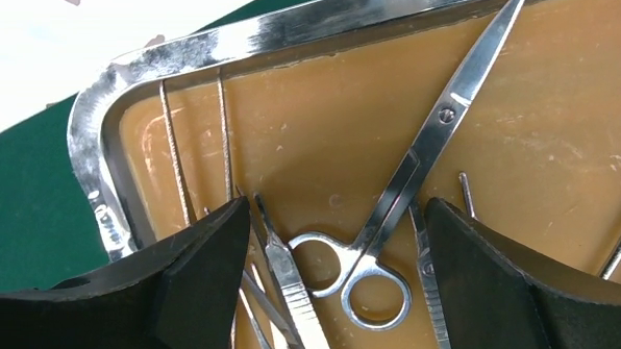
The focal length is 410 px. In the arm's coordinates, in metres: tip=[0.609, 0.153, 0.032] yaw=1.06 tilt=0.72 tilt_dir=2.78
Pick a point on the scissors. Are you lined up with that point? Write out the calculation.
Scissors: pixel (357, 257)
Spot straight below the gripper: (340, 203)
Offset right in the picture ≈ 0.007 m
Offset up in the picture ≈ -0.021 m
Picture right, in the arm's axes = (cos(yaw), sin(yaw)) = (cos(1.06), sin(1.06)) = (0.489, 0.872)
Picture up, in the arm's axes = (-sin(yaw), cos(yaw)) = (-0.872, 0.489)
Move = offset right × picture right + offset up × picture up = 0.007 × (0.489, 0.872) + (-0.021) × (-0.872, 0.489) = (0.022, -0.004) m
New position = tip + move = (0.609, 0.153) + (0.022, -0.004) = (0.631, 0.149) m
Distance to move = √(0.022² + (-0.004)²) = 0.022 m
Lined up (within 0.02 m)? 0.022 ≥ 0.02, so no
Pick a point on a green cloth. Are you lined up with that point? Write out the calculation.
Green cloth: pixel (49, 241)
Spot straight below the gripper: (340, 203)
Offset right in the picture ≈ -0.127 m
Offset up in the picture ≈ -0.022 m
Picture right, in the arm's axes = (cos(yaw), sin(yaw)) = (cos(1.06), sin(1.06)) = (0.489, 0.872)
Picture up, in the arm's axes = (-sin(yaw), cos(yaw)) = (-0.872, 0.489)
Move = offset right × picture right + offset up × picture up = -0.127 × (0.489, 0.872) + (-0.022) × (-0.872, 0.489) = (-0.043, -0.122) m
New position = tip + move = (0.609, 0.153) + (-0.043, -0.122) = (0.566, 0.031) m
Distance to move = √((-0.043)² + (-0.122)²) = 0.129 m
Lined up (within 0.02 m)? 0.129 ≥ 0.02, so no
